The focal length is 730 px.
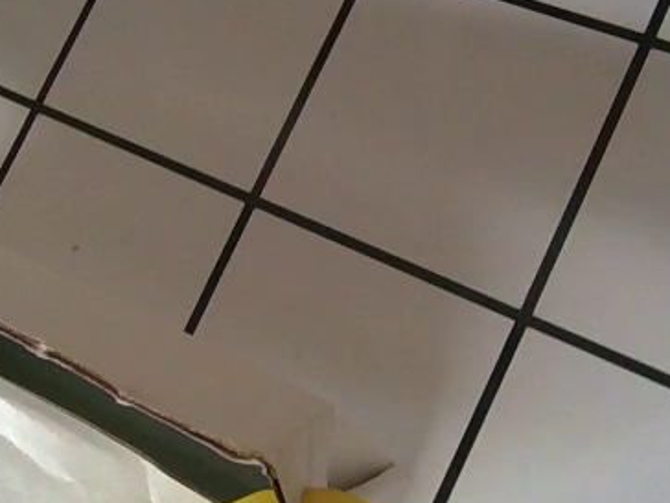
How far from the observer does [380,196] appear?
250mm

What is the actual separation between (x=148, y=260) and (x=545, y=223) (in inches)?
5.40

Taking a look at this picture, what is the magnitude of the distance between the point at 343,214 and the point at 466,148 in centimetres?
4.7

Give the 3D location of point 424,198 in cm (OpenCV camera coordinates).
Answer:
(2.9, -1.8, 24.7)

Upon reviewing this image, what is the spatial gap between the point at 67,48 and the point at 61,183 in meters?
0.056

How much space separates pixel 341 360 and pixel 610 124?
0.380ft

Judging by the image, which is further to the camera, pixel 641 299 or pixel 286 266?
pixel 286 266

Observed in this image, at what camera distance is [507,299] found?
23.6cm

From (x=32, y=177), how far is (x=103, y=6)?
74 millimetres

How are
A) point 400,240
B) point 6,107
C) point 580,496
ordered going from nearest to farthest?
point 580,496
point 400,240
point 6,107

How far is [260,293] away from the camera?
0.250m

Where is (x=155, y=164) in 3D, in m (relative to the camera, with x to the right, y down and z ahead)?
(-0.067, -0.032, 0.267)

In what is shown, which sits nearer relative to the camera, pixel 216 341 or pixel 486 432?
pixel 486 432

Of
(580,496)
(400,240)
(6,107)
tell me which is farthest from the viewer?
(6,107)

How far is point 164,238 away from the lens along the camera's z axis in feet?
0.853

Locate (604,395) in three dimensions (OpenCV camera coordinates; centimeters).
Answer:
(8.2, 4.4, 22.6)

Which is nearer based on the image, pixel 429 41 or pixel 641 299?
pixel 641 299

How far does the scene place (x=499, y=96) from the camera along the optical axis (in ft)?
0.820

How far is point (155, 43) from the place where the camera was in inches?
10.90

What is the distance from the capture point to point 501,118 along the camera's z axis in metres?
0.248

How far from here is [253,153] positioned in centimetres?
26.1

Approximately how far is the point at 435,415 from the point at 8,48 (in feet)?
0.722

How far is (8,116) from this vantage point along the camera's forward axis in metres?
0.282
